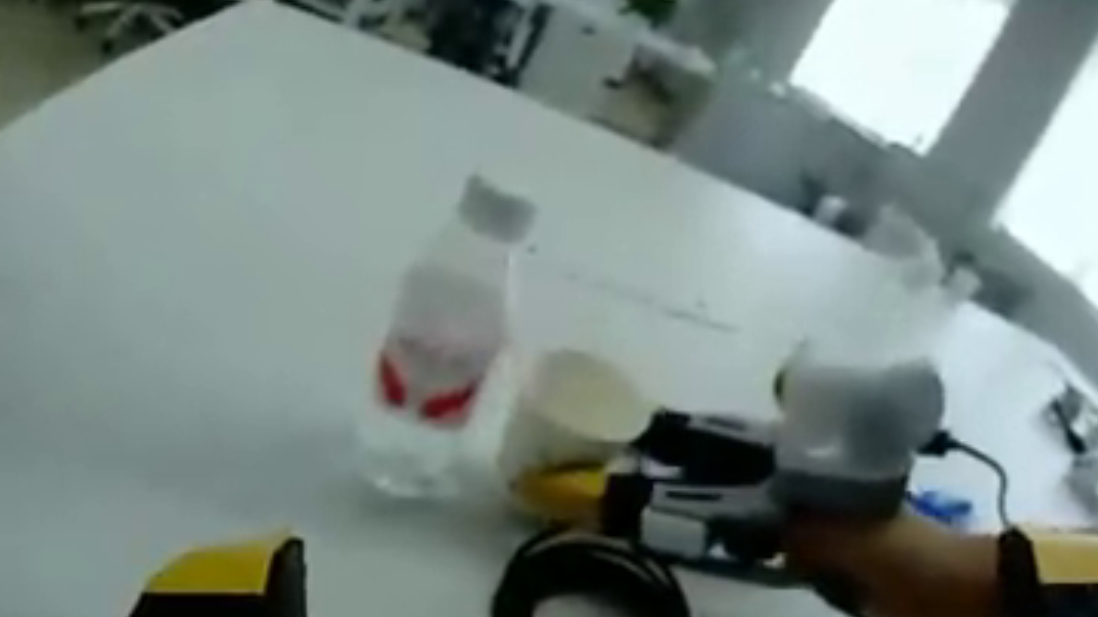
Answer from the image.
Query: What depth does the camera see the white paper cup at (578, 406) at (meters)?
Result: 0.325 m, roughly.
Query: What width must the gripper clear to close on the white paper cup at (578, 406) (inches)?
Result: It measures about 2.9 in.
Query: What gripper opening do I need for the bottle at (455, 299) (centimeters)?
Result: 4.9 cm, roughly.
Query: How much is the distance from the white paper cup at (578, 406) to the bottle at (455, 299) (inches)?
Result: It's about 3.8 in.
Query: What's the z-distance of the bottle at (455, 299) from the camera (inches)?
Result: Roughly 10.4 in from the viewpoint.
